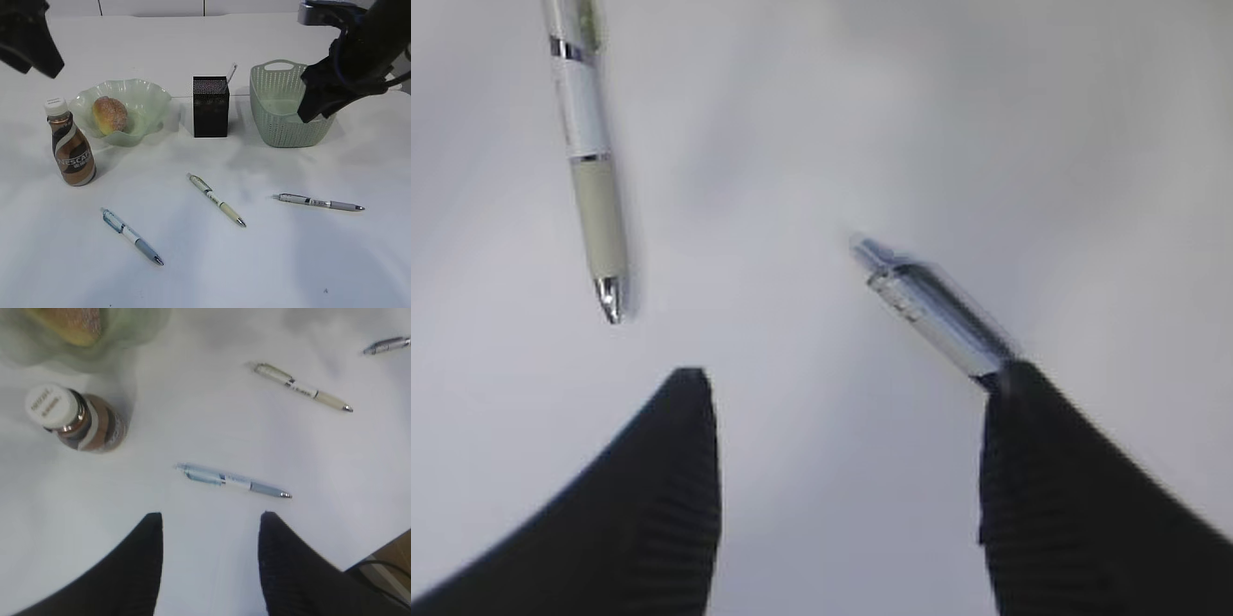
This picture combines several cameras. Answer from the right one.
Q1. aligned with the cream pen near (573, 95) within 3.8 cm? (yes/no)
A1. no

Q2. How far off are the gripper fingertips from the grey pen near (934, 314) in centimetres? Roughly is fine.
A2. 16 cm

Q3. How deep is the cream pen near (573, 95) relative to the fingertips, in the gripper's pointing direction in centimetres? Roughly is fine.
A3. 19 cm

